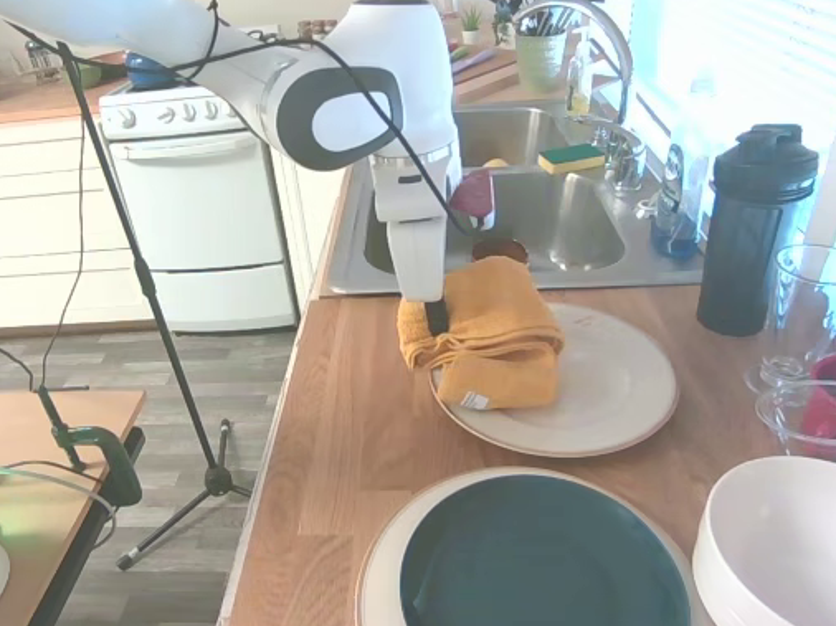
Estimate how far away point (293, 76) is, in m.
0.525
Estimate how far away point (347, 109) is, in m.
0.526
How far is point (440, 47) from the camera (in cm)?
55.5
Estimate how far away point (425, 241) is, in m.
0.570
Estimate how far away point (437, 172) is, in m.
0.582
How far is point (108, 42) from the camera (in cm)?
50.2
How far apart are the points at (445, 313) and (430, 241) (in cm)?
15.0
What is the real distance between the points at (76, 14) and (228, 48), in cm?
17.3
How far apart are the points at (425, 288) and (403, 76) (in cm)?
18.5
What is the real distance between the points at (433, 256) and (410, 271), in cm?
2.5
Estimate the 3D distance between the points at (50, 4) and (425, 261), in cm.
34.5
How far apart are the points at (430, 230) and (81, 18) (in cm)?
31.4
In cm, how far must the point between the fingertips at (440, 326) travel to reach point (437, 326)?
1.3
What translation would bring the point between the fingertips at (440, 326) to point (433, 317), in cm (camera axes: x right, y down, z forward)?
-1.0, -1.0, -2.0
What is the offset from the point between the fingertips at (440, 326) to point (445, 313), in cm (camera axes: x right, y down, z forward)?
0.2, -1.6, -2.7
